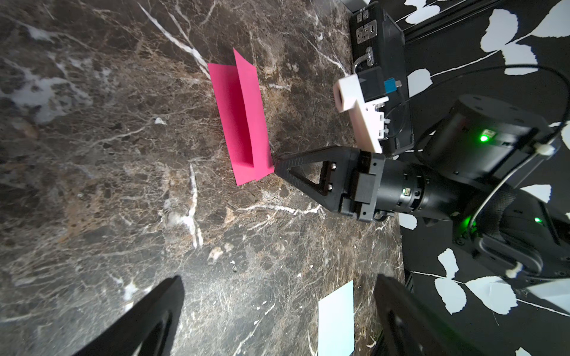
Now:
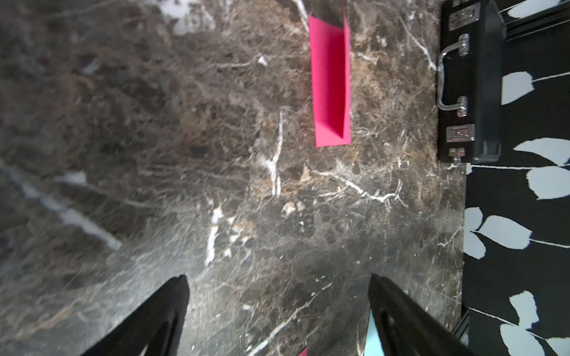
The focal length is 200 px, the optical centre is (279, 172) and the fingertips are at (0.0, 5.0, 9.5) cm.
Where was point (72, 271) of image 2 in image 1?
out of view
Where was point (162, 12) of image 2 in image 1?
[16, 104]
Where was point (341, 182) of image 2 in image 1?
[270, 209]
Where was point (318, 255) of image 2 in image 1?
[255, 285]
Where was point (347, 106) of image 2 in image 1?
[264, 138]
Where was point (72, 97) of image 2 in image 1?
out of view
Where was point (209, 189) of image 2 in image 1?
[115, 269]
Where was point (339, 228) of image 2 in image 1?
[274, 252]
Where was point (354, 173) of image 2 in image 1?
[282, 196]
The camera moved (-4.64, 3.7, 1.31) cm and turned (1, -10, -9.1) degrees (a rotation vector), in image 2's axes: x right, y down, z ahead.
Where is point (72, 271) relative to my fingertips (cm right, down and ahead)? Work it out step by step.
Match in image 1: out of view, so can't triangulate
Depth by eye ≈ 10.2 cm
Right of the camera ≈ -10.6 cm
Down from the camera ≈ 4.7 cm
From the fingertips = (right, down, depth) - fingertips = (-10.6, 4.7, 10.2) - (0.0, 5.0, 9.5) = (-10.6, -0.3, 0.7) cm
If I closed now, would that point be between the fingertips? no
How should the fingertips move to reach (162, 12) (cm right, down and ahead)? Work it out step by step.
Match in image 1: (16, 104)
Lens distortion: small, but non-square pixels can throw off triangulation
Depth by eye ≈ 12.2 cm
Right of the camera ≈ -7.2 cm
Down from the camera ≈ -9.2 cm
From the fingertips = (right, down, depth) - fingertips = (-7.2, -9.2, 12.2) - (0.0, 5.0, 9.5) = (-7.2, -14.2, 2.7) cm
If I closed now, would that point be between the fingertips? no
